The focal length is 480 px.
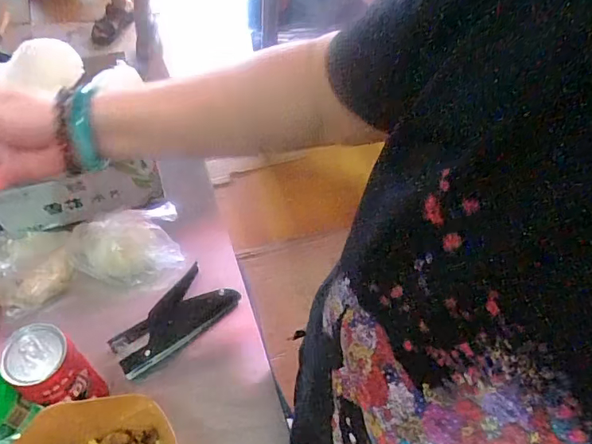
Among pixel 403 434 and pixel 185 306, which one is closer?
pixel 403 434

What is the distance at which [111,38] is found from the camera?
211.1 centimetres

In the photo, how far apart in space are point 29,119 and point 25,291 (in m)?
0.29

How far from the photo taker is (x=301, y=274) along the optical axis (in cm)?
156.8

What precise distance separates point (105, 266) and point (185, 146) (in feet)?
0.80

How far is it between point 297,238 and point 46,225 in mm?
980

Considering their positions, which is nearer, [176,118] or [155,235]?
[176,118]

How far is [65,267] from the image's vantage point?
0.59m

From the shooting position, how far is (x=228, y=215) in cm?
144.4

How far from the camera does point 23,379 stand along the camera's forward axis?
39.9 cm

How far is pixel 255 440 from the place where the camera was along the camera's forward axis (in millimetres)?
720

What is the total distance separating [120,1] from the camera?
212.2cm

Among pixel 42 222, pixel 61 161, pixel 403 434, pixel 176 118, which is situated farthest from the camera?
pixel 42 222

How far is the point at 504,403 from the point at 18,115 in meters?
0.37

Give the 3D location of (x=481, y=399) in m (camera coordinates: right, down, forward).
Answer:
(0.088, 0.084, 0.230)

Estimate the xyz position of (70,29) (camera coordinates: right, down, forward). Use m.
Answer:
(-1.109, -0.945, 2.382)

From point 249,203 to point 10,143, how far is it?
1.08 m

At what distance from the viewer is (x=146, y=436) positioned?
478 mm

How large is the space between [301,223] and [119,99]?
1163mm

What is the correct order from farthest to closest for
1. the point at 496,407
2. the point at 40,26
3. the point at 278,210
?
the point at 40,26 > the point at 278,210 > the point at 496,407

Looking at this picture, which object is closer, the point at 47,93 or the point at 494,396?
the point at 494,396

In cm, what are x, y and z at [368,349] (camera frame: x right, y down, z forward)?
(4.2, 7.5, 28.3)

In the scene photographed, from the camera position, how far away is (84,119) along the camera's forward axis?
380 millimetres
